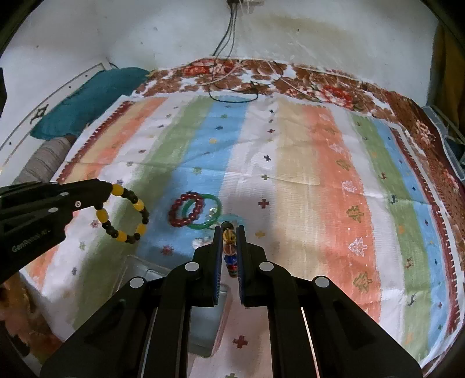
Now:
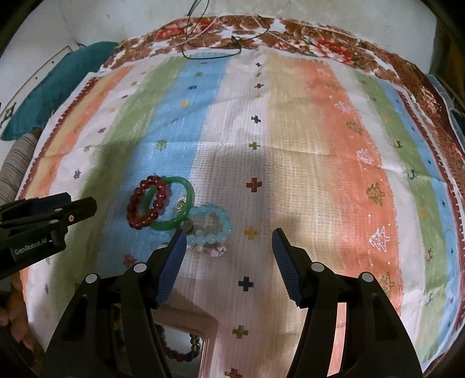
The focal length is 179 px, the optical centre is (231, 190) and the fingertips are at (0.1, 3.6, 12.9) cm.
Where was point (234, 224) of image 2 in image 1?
[249, 228]
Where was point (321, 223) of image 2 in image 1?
[309, 231]
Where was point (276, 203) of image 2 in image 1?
[278, 216]
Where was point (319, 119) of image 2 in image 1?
[315, 158]
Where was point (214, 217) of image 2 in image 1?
[235, 222]
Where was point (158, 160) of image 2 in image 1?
[193, 181]
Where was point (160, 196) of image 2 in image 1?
[198, 205]
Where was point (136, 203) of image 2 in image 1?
[176, 209]
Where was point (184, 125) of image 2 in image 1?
[214, 157]
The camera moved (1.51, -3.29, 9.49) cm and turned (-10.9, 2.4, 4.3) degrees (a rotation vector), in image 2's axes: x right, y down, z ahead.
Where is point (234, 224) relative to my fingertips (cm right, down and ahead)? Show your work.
Same point in image 1: (249, 228)
Lens distortion: small
Corrected for the turn = (249, 228) rotated by (10.9, -2.4, -4.3) degrees = (243, 192)
Parallax in y = 192 - 224 = -32 px
Pixels from centre = 192 - 190 = 2 px
Depth = (focal length * move down - pixels from centre * move ahead) / parallax = (179 * (-3.29) - 2 * 9.49) / (-32) = (-588.91 - 18.98) / (-32) = -607.89 / (-32) = 19.0 cm
Right of the camera = (x - centre x) * depth / focal length = (234 - 231) * 19.0 / 179 = 0.3 cm
Down from the camera = (y - centre y) * depth / focal length = (224 - 190) * 19.0 / 179 = 3.6 cm
From the fingertips = (right, down, depth) - fingertips = (0.3, 3.6, 19.0) - (0.1, 3.6, 12.9) = (0.2, 0.0, 6.1) cm
Between the fingers? no
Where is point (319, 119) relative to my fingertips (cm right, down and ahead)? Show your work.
Same point in image 1: (315, 158)
Lens distortion: too large to triangulate
Depth: about 26.8 cm
Right of the camera: about 15.3 cm
Down from the camera: about -12.4 cm
From the fingertips = (right, down, depth) - fingertips = (15.3, -12.4, 26.8) - (0.1, 3.6, 12.9) = (15.2, -16.0, 13.9) cm
Between the fingers? no
